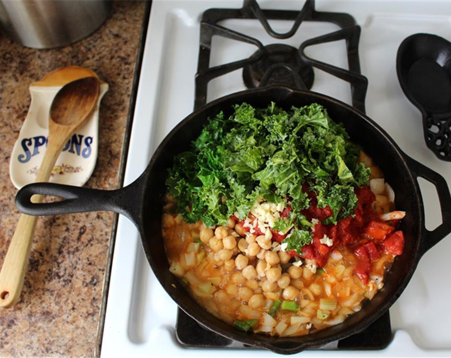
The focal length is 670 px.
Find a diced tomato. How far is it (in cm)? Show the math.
Pixel: (378, 230)
Endpoints: (363, 230), (394, 229)
Size in pixels = sqrt((394 - 363)^2 + (230 - 229)^2) = 31 px
Real size: about 3.4 cm
Depth = focal length * real size / size in pixels = 670 * 3.4 / 31 = 73.5 cm
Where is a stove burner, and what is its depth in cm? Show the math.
Pixel: (278, 68)
Endpoints: (244, 67), (312, 69)
Size in pixels = sqrt((312 - 244)^2 + (69 - 67)^2) = 68 px
Real size: about 8.7 cm
Depth = focal length * real size / size in pixels = 670 * 8.7 / 68 = 85.7 cm
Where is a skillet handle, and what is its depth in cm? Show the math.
Pixel: (81, 200)
Endpoints: (15, 199), (140, 200)
Size in pixels = sqrt((140 - 15)^2 + (200 - 199)^2) = 125 px
Real size: about 12.7 cm
Depth = focal length * real size / size in pixels = 670 * 12.7 / 125 = 68.1 cm
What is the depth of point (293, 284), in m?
0.750
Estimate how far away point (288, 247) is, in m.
0.727
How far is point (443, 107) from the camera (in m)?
0.847
